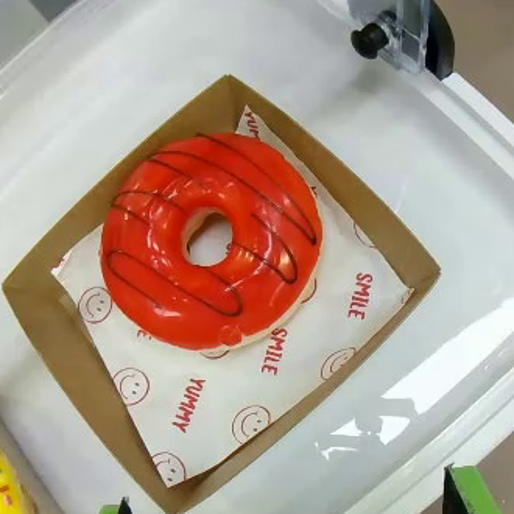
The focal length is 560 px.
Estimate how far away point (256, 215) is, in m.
0.216
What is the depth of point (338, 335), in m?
0.240
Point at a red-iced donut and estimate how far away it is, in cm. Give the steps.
Location: (190, 306)
Edges: (134, 320), (289, 165)
Size in the image = sqrt((289 - 134)^2 + (320 - 165)^2) = 219 px
Actual size ≈ 8.9 cm
Depth = focal length * actual size / size in the image = 560 * 8.9 / 219 = 22.8 cm
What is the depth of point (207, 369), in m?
0.245
